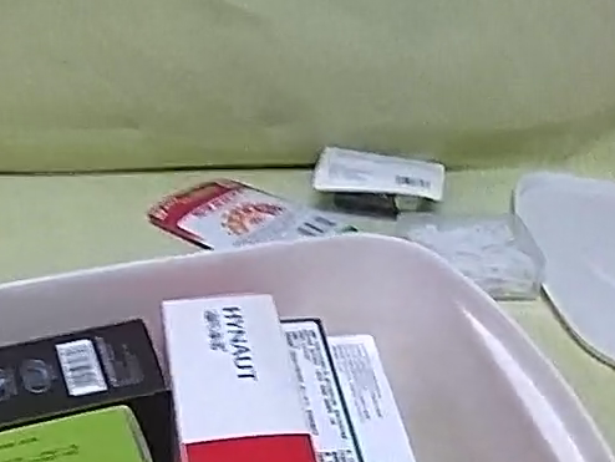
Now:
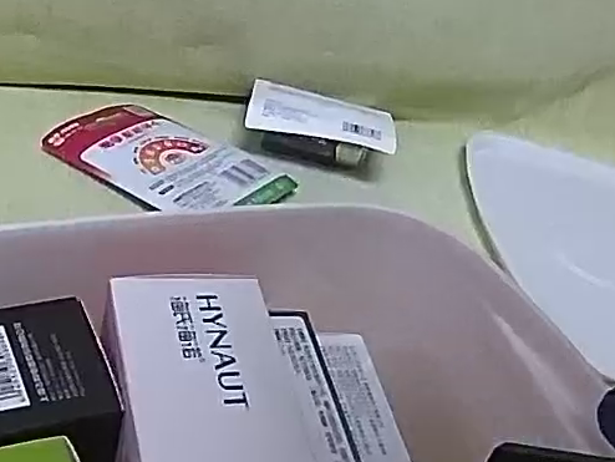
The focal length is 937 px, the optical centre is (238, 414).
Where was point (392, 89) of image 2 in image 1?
[446, 142]
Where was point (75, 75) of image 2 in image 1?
[174, 158]
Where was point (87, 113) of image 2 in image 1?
[185, 189]
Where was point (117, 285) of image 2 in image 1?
[168, 306]
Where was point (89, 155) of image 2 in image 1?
[184, 222]
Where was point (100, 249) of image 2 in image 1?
[157, 282]
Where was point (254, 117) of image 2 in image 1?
[321, 180]
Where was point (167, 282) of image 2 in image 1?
[204, 301]
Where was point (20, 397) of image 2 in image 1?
[98, 385]
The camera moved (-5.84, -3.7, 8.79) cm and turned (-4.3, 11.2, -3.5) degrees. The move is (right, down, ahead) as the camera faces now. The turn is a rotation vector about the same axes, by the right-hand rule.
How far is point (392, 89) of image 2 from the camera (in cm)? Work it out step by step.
In image 1: (446, 142)
Lens distortion: too large to triangulate
Estimated depth ≈ 54.4 cm
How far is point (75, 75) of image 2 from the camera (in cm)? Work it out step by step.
In image 1: (174, 158)
Lens distortion: too large to triangulate
Estimated depth ≈ 50.6 cm
